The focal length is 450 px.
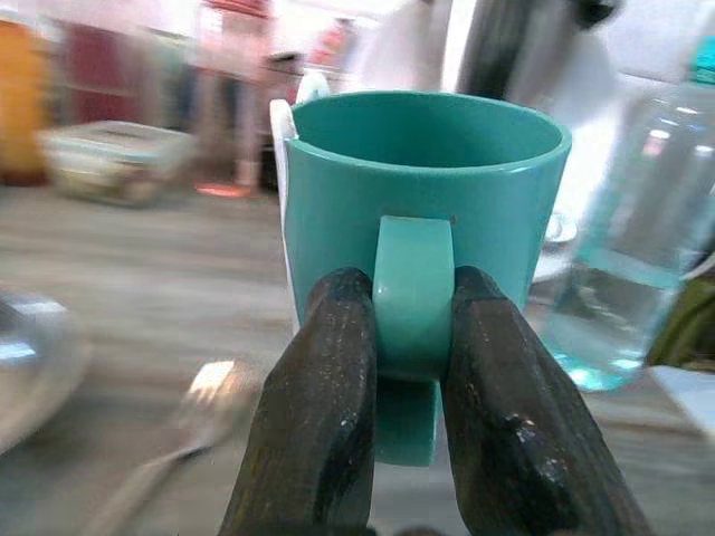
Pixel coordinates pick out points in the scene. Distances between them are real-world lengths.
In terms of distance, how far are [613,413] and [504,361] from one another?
293 millimetres

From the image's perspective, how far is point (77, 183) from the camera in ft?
1.483

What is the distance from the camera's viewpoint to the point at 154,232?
1.406ft

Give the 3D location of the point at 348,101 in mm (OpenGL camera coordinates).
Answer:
(-3, 54, -154)

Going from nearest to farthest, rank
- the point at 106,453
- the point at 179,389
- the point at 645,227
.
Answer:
1. the point at 106,453
2. the point at 179,389
3. the point at 645,227

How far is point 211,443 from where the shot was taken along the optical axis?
0.704ft

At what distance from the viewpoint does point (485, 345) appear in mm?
67

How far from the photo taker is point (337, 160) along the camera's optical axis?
0.310 feet

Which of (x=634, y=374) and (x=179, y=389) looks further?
(x=634, y=374)

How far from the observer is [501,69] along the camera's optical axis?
41.7 centimetres

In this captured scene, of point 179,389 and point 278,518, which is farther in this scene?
point 179,389

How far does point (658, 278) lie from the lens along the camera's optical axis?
0.934ft

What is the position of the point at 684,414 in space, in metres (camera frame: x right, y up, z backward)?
(0.228, -0.107, -0.316)

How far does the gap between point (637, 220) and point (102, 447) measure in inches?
12.42

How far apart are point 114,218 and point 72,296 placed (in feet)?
0.519

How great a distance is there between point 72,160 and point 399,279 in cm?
46.9

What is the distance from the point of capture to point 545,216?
11.7 centimetres

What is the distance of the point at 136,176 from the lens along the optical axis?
458mm

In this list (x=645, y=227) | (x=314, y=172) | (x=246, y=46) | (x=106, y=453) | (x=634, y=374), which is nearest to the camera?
(x=314, y=172)

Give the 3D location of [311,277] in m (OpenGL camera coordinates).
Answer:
(-0.012, -0.004, -0.122)

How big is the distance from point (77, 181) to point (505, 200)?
18.65 inches

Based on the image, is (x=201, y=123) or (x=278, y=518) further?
(x=201, y=123)

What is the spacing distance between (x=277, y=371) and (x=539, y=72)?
480 mm
